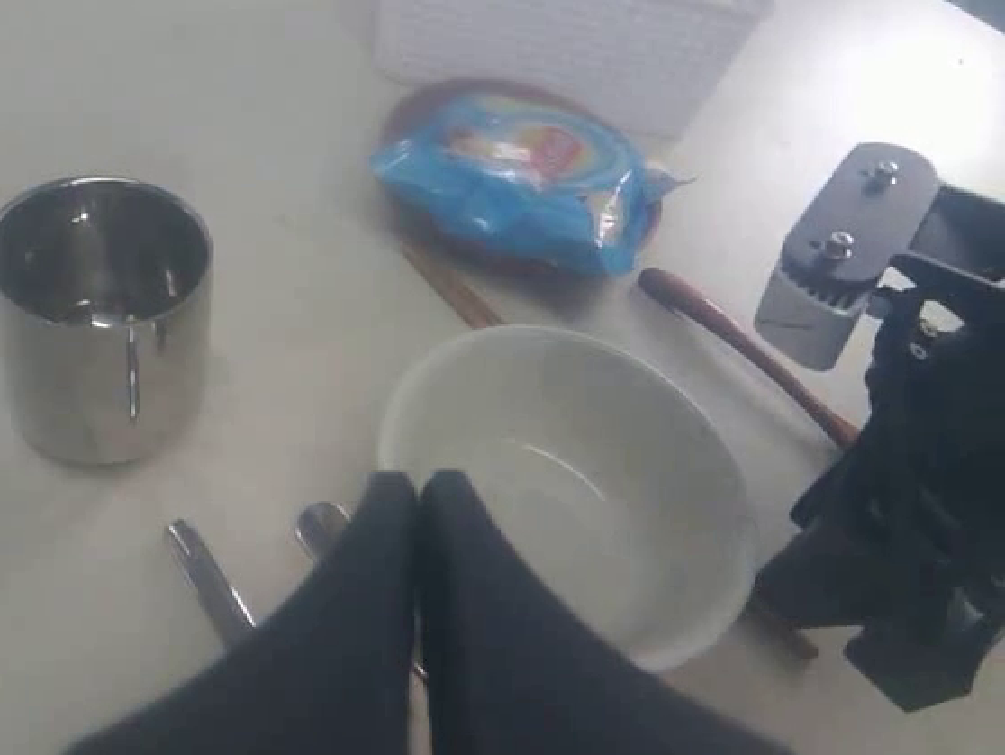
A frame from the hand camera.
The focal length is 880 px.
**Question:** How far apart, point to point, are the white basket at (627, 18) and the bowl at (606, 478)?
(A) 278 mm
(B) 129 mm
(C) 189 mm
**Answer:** A

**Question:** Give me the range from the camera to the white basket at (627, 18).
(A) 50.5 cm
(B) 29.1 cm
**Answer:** A

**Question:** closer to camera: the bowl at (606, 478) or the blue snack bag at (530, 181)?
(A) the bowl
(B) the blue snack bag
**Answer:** A

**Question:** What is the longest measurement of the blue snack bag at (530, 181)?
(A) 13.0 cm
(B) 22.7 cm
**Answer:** A

